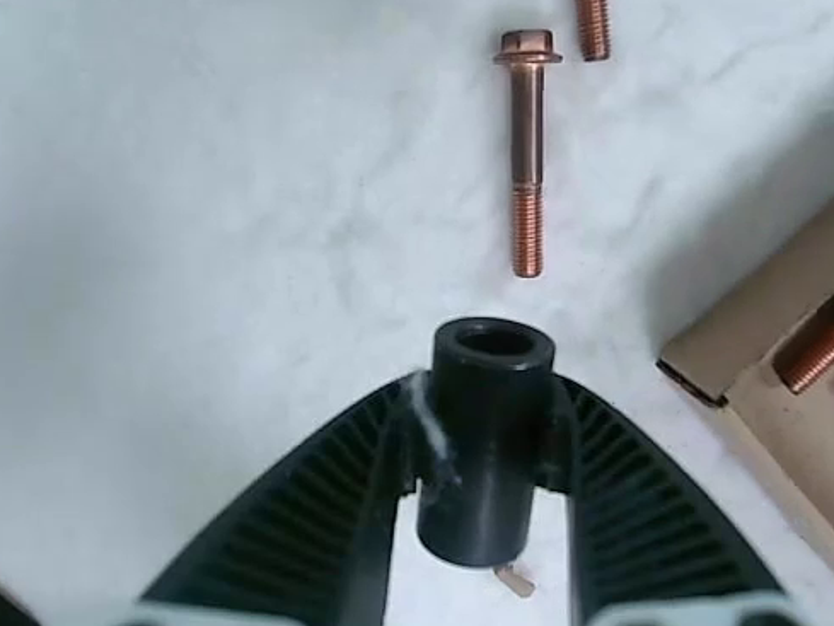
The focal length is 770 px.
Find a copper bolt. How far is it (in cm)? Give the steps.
Position in the image: (526, 50)
Edge pixels: (527, 31), (527, 277)
Size in the image = 277 - 31 = 246 px
Real size ≈ 7.2 cm
Depth = focal length × real size / size in the image = 770 × 7.2 / 246 = 22.5 cm
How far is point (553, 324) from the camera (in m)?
0.248
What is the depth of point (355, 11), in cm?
22.7
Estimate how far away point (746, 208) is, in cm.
24.9
